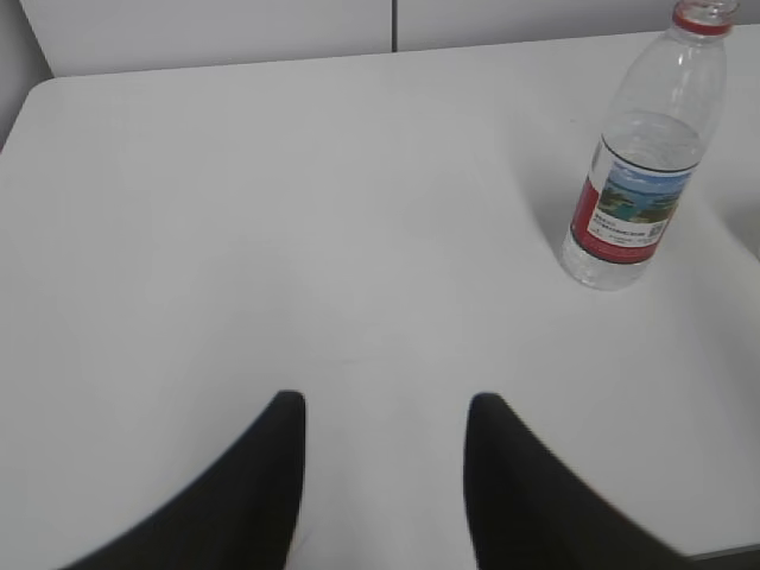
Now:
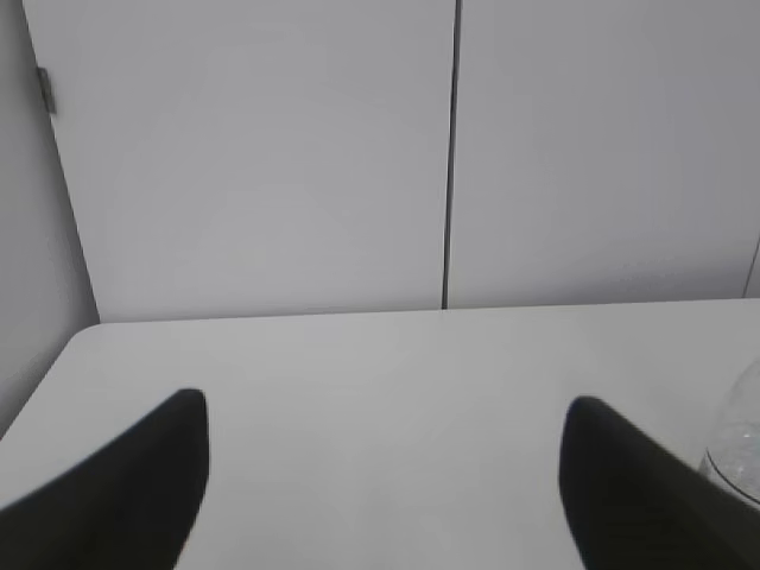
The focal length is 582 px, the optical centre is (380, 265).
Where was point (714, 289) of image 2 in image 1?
[657, 19]
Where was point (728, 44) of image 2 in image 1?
out of view
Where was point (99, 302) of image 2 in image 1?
[45, 50]
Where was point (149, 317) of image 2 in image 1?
[101, 70]
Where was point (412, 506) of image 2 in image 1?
[365, 212]
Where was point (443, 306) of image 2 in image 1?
[394, 48]
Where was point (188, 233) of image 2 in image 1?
out of view
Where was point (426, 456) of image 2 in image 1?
[377, 176]
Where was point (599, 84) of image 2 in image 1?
out of view
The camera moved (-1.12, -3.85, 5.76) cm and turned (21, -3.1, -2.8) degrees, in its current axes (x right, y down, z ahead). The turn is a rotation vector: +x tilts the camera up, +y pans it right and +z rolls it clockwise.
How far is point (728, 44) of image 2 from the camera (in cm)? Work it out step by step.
Match in image 1: out of view, so can't triangulate
Depth ≈ 58.7 cm
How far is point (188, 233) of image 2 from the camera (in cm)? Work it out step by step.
Match in image 1: out of view, so can't triangulate
Depth ≈ 63.4 cm
